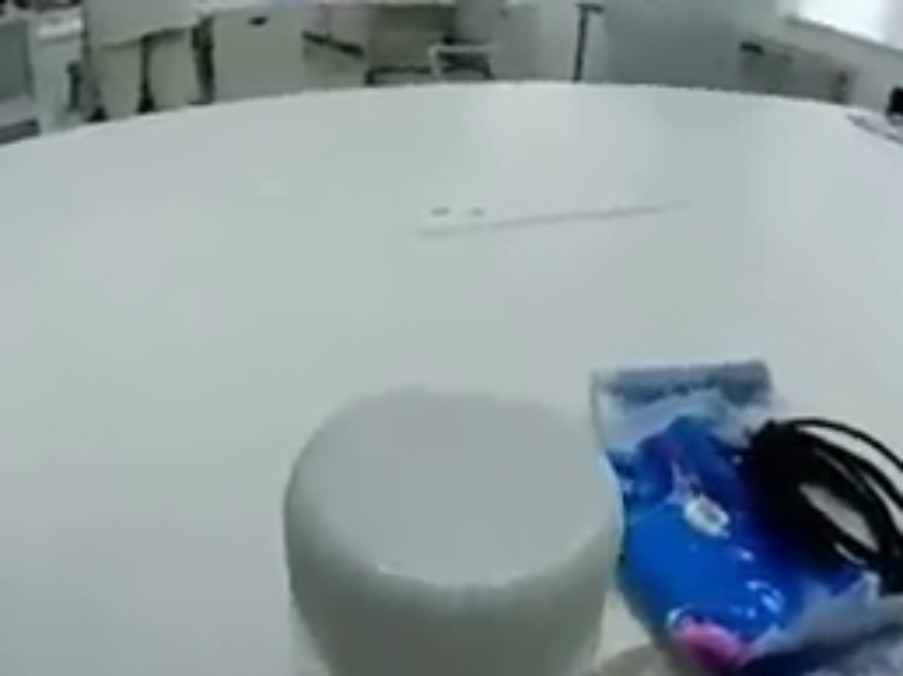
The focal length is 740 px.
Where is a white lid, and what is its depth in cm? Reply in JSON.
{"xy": [453, 516], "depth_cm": 6.5}
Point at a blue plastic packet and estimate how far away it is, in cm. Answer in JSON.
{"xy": [785, 628], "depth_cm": 23.5}
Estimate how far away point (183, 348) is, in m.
0.423
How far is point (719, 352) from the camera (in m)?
0.449
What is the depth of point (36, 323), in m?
0.444
